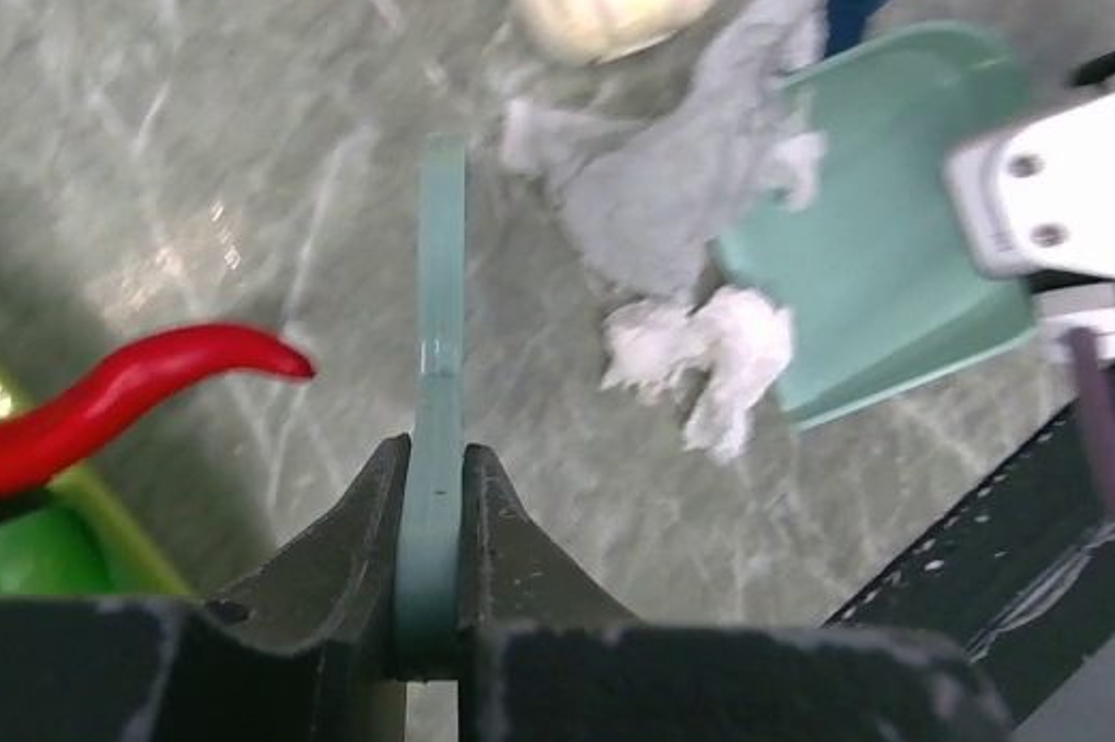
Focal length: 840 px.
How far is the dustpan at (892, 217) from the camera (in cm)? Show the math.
True size ~ 14.7 cm
Endpoints: (830, 61), (954, 370)
Size in the image = sqrt((954 - 830)**2 + (370 - 61)**2) = 333 px
Depth = focal length * true size / size in the image = 840 * 14.7 / 333 = 37.1 cm
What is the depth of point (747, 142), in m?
0.349
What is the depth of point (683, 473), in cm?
37.6
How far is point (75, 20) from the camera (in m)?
0.306
